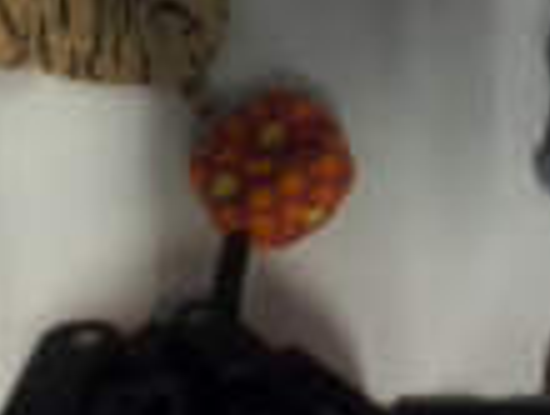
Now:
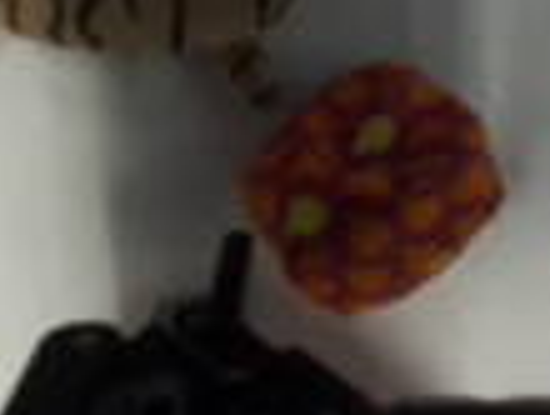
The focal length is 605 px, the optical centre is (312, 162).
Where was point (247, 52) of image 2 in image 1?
[191, 82]
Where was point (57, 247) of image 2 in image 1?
[69, 208]
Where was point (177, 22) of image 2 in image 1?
[144, 68]
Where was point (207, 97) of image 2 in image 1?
[168, 111]
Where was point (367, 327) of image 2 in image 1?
[277, 266]
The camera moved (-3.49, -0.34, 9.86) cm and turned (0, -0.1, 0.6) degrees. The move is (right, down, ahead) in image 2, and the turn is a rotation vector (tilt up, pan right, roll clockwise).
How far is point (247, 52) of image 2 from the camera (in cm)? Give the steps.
Same point in image 1: (191, 82)
Lens distortion: small
Without the rotation = (191, 82) rotated by (0, 0.1, -0.6) degrees = (191, 83)
Shift in x = 191 - 247 = -56 px
Pixels from centre = 191 - 312 = -121 px
Depth = (focal length * move right - pixels from centre * move ahead) / shift = (605 * (-3.49) - (-121) * 9.86) / (-56) = (-2111.45 - (-1193.06)) / (-56) = -918.39 / (-56) = 16.4 cm
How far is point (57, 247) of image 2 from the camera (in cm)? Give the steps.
Same point in image 1: (69, 208)
Lens distortion: small
Without the rotation = (69, 208) rotated by (0, 0.1, -0.6) degrees = (71, 211)
Shift in y = 211 - 247 = -36 px
Pixels from centre = 211 - 162 = 49 px
Depth = (focal length * move down - pixels from centre * move ahead) / shift = (605 * (-0.34) - 49 * 9.86) / (-36) = (-205.7 - 483.14) / (-36) = -688.84 / (-36) = 19.1 cm
